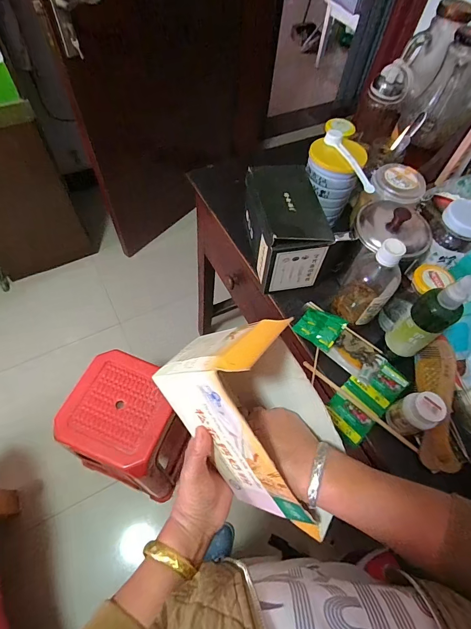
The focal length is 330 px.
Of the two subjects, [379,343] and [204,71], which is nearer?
[379,343]

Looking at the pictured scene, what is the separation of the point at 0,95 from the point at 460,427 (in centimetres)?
158.2

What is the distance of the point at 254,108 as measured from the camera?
1829 mm

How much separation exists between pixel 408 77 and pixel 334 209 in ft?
0.902

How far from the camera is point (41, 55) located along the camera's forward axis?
56.03 inches

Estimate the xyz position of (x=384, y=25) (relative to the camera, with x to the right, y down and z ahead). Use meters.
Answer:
(0.386, -0.748, 0.856)

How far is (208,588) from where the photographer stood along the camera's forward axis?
0.264m

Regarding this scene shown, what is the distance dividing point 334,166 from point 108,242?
1.474 meters

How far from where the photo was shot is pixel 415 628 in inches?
8.20

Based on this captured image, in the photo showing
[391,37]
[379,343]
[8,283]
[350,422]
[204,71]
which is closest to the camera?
[350,422]

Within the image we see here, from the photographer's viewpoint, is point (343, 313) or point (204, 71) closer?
point (343, 313)

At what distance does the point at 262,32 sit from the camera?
1551 mm

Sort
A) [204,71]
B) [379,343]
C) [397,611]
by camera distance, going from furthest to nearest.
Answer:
1. [204,71]
2. [379,343]
3. [397,611]

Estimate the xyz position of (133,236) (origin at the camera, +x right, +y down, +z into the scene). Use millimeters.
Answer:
(-549, -422, 1776)

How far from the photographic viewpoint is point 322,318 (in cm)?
57.6

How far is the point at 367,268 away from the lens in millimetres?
487

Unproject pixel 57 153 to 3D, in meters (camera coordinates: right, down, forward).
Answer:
(-0.937, -0.846, 1.736)

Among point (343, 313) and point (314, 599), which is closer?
point (314, 599)

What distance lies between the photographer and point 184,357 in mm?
358

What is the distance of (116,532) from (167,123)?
174.6 cm

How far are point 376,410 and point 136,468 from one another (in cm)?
62.5

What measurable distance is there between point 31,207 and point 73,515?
131.0 cm

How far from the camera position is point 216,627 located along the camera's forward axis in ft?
0.696
